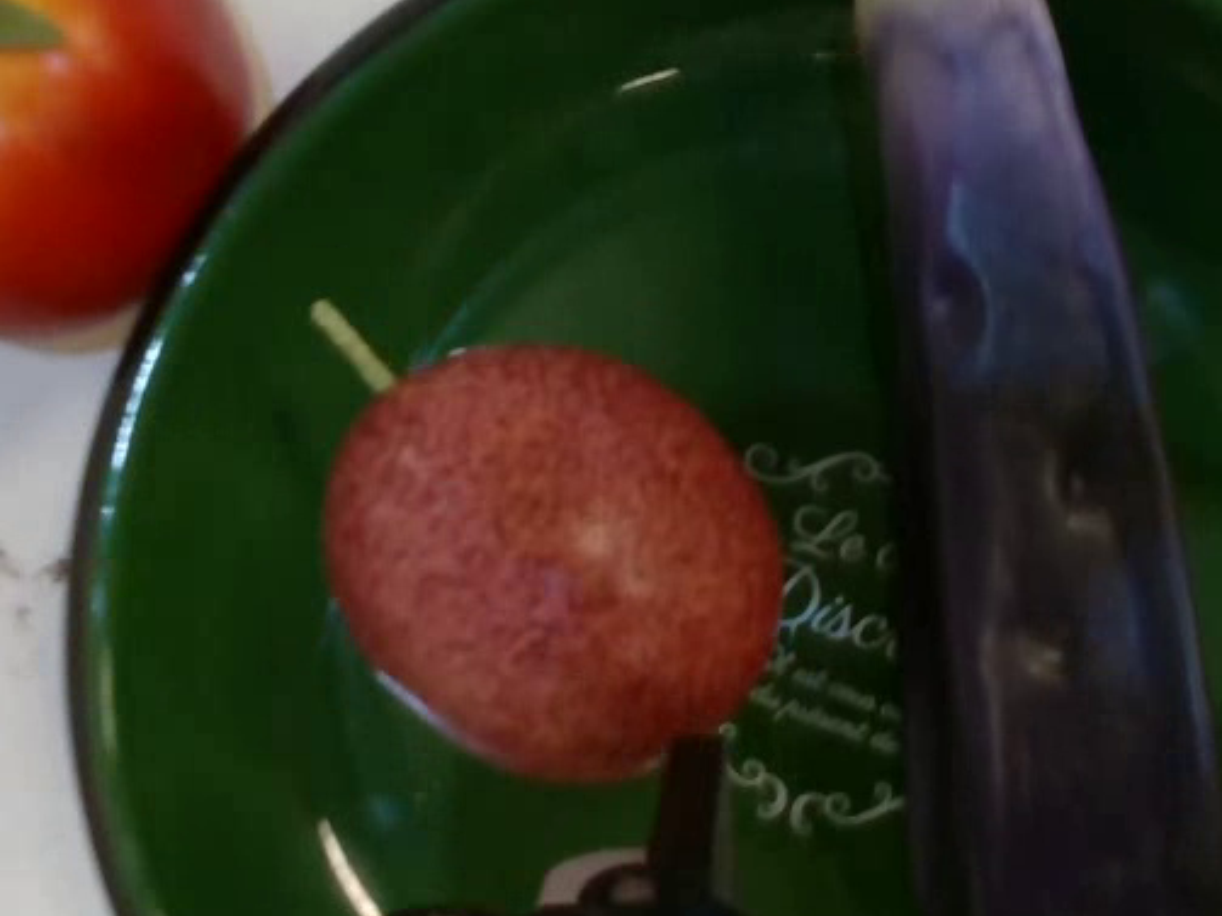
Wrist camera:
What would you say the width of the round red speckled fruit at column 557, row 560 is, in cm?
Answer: 6.6 centimeters
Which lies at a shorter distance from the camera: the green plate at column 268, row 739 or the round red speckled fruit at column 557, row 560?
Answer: the round red speckled fruit
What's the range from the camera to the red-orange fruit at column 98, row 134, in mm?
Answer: 205 millimeters
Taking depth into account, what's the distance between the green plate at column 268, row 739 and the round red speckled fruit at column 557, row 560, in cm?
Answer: 7.8 centimeters
